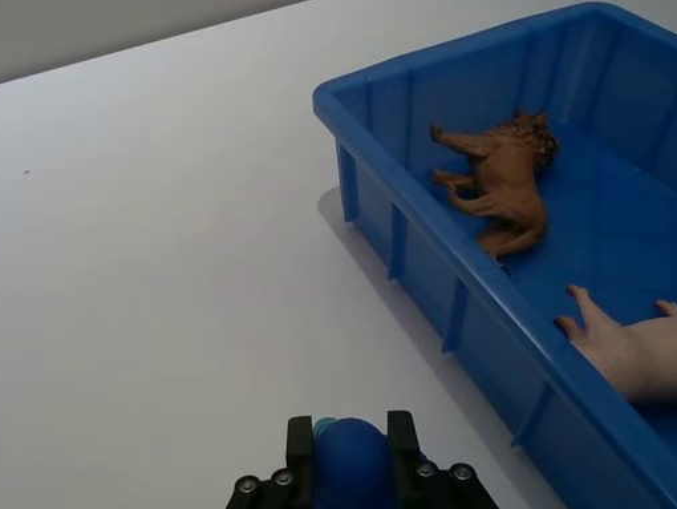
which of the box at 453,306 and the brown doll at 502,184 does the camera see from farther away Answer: That would be the brown doll.
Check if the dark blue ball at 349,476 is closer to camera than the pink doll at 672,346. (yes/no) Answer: yes
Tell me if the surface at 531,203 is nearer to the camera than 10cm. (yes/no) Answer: no
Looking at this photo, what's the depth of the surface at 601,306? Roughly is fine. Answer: 23cm, roughly.
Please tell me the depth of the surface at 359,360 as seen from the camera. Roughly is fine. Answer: Somewhere near 23cm.
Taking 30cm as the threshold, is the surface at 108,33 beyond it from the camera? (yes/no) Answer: yes
